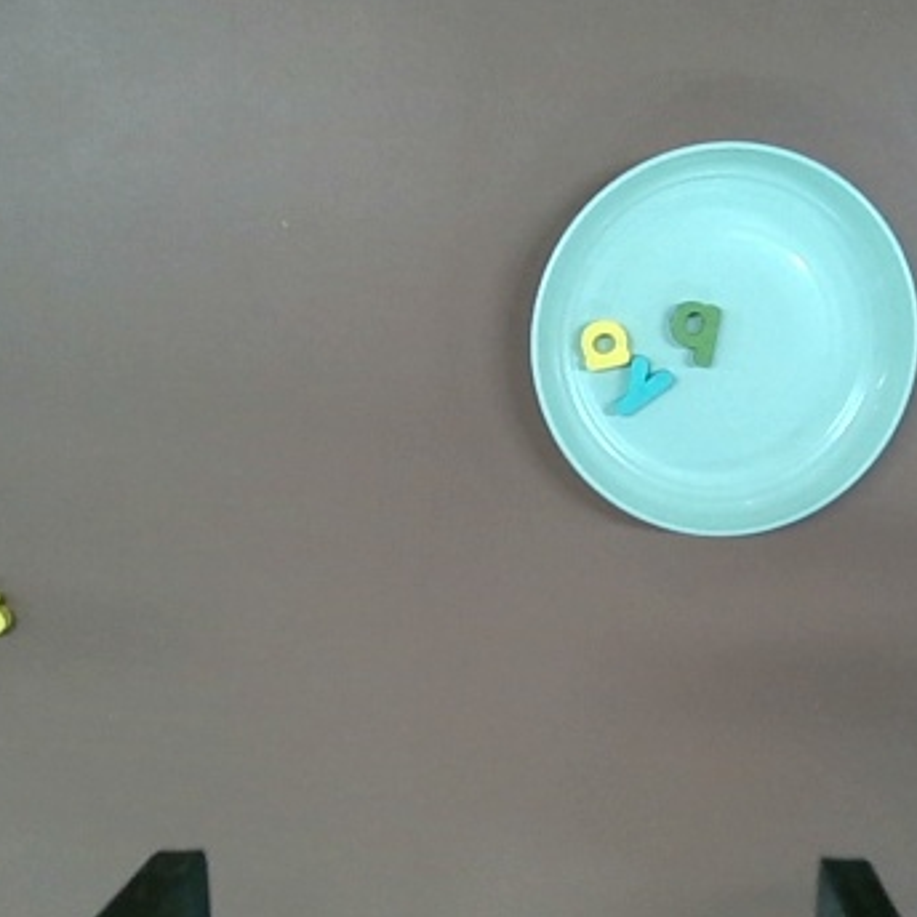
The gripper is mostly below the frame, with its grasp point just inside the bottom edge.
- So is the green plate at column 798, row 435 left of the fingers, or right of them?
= right
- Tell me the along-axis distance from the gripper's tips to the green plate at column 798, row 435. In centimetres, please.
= 39.8
